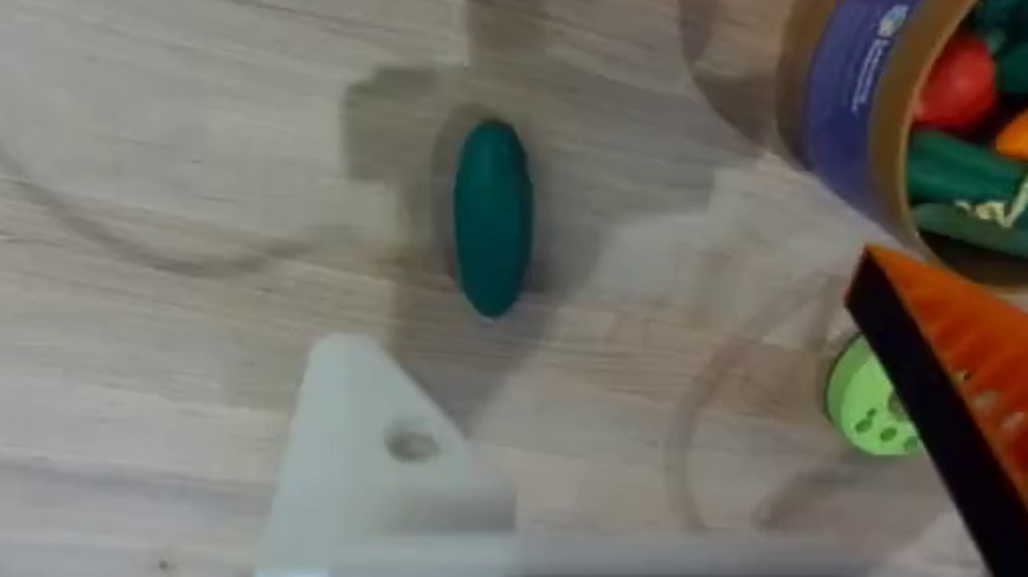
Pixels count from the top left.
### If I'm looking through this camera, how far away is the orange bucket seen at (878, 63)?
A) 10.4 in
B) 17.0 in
A

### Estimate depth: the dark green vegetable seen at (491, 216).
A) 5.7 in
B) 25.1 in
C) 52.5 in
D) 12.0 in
D

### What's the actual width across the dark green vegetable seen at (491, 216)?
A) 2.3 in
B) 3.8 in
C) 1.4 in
C

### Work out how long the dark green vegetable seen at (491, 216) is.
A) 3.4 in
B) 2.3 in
A

